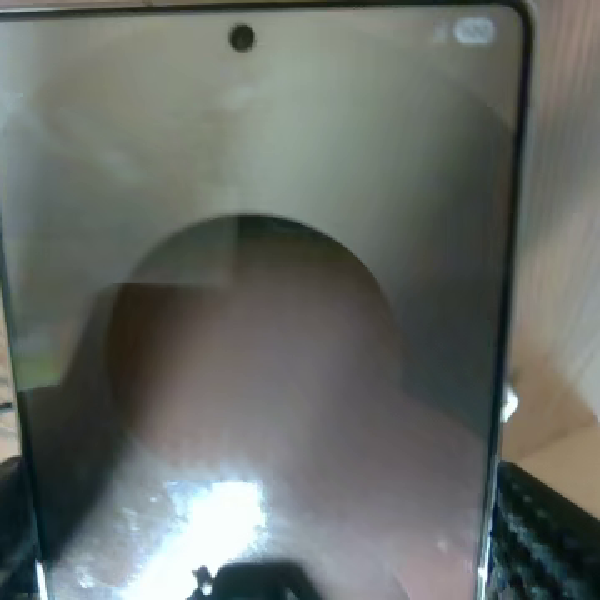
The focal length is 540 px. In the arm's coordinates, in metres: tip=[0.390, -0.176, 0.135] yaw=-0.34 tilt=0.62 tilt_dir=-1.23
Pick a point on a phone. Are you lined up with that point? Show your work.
Phone: at (252, 157)
Where the gripper would land if it went straight down: (271, 492)
Offset right in the picture: about 0.009 m, ignoring height (the point only appears left of the landing spot because of the viewpoint)
Offset up in the picture: about 0.051 m
Picture right, in the arm's axes = (cos(yaw), sin(yaw)) = (cos(-0.34), sin(-0.34)) = (0.943, -0.333)
Picture up, in the arm's axes = (-sin(yaw), cos(yaw)) = (0.333, 0.943)
Move = offset right * picture right + offset up * picture up = 0.009 * (0.943, -0.333) + 0.051 * (0.333, 0.943) = (0.025, 0.045) m
Target = tip + move = (0.390, -0.176) + (0.025, 0.045) = (0.415, -0.131) m
Distance to move = sqrt(0.025^2 + 0.045^2) = 0.051 m
Lined up (within 0.02 m)? 0.051 >= 0.02, so no
